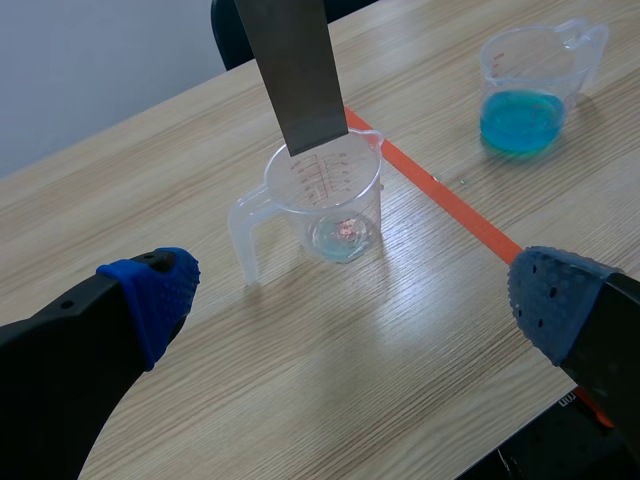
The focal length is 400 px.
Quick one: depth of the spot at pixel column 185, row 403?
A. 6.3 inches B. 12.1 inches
B.
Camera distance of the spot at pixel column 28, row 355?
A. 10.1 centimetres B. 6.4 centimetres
B.
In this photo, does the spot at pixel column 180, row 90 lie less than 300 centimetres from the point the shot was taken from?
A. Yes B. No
A.
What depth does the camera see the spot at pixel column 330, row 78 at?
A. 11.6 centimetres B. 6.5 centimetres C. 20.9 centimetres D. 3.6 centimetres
C.
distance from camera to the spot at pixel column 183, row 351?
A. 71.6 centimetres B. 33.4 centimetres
B.
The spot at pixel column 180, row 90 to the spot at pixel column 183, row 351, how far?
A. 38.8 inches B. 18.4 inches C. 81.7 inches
A.
